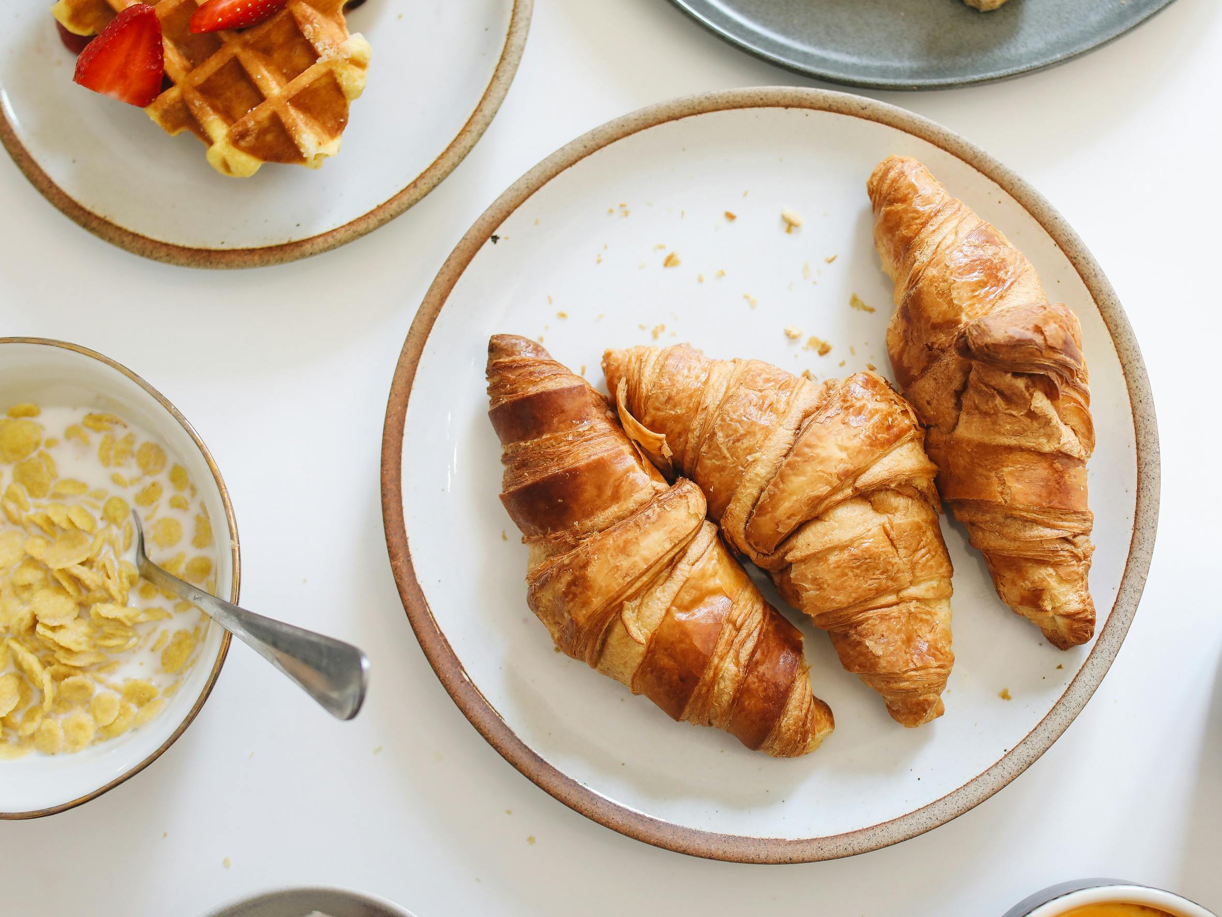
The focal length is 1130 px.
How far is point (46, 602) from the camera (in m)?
0.396
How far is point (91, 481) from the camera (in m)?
0.413
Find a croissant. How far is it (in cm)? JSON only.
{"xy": [993, 395], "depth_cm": 37.0}
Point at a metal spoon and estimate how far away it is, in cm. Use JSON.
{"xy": [276, 641], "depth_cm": 34.8}
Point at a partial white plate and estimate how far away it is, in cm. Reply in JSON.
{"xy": [625, 300], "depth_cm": 42.2}
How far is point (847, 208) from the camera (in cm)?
42.8
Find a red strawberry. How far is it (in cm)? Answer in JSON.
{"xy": [125, 58], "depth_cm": 40.3}
